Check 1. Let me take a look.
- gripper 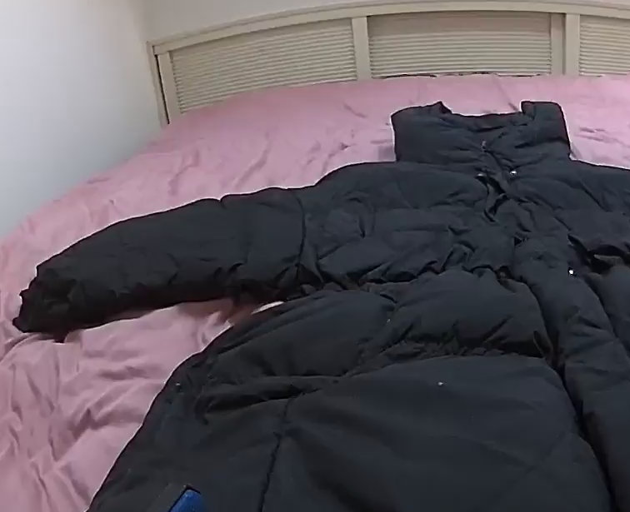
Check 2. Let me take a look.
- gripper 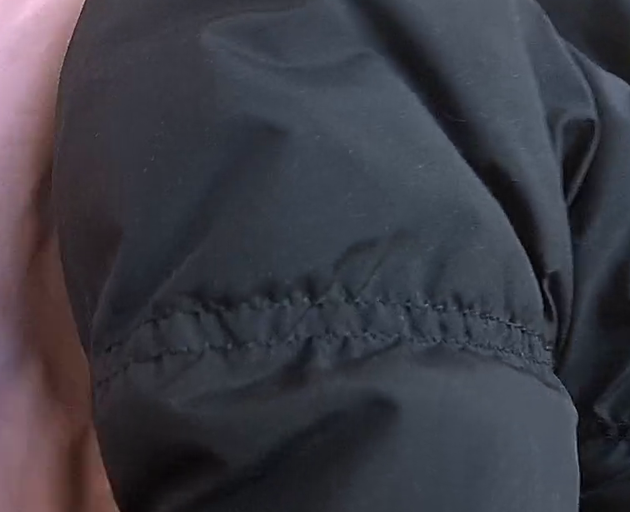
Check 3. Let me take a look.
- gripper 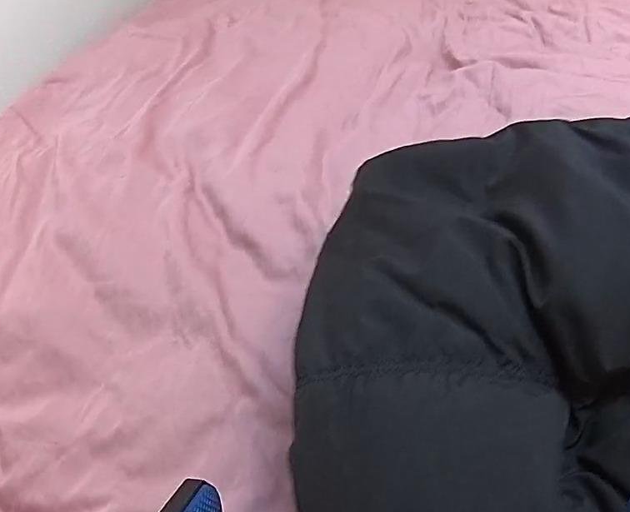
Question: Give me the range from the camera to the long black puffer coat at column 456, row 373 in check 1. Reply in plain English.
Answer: That's 266 millimetres.

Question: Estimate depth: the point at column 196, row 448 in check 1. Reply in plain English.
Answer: The camera is 289 millimetres from the point at column 196, row 448 in check 1.

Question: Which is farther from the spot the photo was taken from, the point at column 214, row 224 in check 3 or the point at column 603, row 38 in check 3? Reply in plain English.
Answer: The point at column 603, row 38 in check 3 is further away.

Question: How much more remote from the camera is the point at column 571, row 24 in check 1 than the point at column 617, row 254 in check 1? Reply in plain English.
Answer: My estimate is 1107 millimetres.

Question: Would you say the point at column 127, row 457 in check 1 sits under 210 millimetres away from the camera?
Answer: No

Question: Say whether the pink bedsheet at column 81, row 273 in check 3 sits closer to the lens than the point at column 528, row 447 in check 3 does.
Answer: No

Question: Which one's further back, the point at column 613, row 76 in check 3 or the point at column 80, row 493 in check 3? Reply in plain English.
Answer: The point at column 613, row 76 in check 3 is further.

